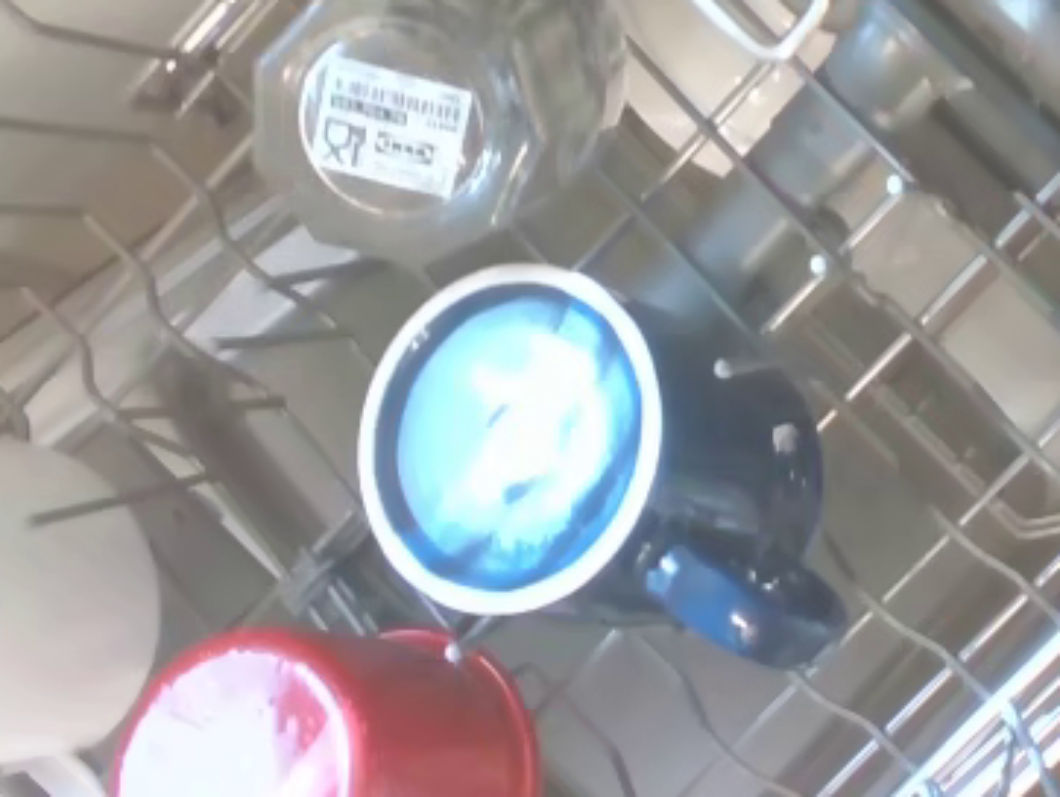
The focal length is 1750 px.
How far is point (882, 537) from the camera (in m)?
0.538
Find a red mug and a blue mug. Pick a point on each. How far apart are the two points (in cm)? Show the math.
Red mug: pixel (320, 786), depth ≈ 43.9 cm
Blue mug: pixel (566, 449), depth ≈ 42.8 cm
Offset across the image ≈ 10.5 cm
Depth offset = 43.9 - 42.8 = 1.1 cm
Straight-line distance = sqrt(offset across the image^2 + depth offset^2) = sqrt(10.5^2 + 1.1^2) = 10.6 cm
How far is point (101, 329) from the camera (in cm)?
58.6
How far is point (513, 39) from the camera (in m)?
0.426
